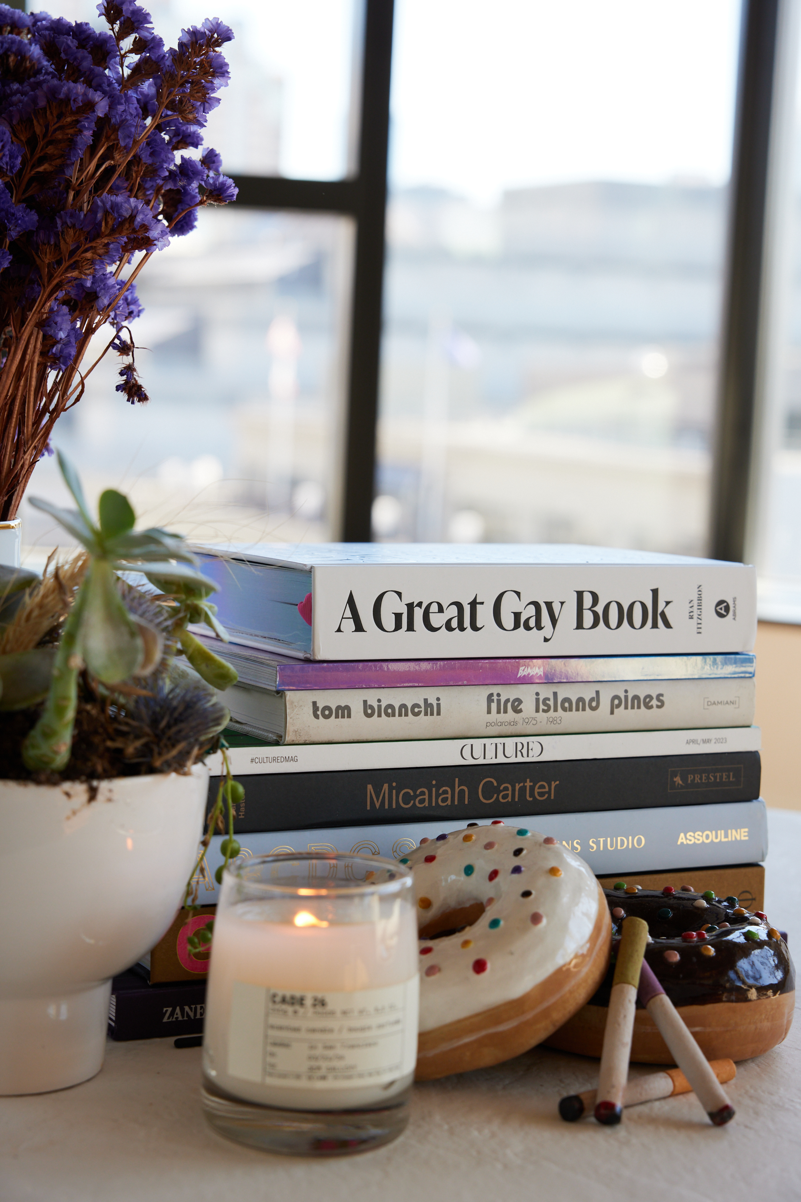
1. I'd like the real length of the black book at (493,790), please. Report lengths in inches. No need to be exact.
11 in
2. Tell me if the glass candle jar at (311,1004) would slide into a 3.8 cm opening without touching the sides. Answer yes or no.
no
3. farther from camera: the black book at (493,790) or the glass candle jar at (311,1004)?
the black book
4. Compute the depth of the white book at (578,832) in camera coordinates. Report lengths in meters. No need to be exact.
0.92 m
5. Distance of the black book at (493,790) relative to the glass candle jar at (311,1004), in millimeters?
230 mm
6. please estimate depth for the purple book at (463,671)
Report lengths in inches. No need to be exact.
35 in
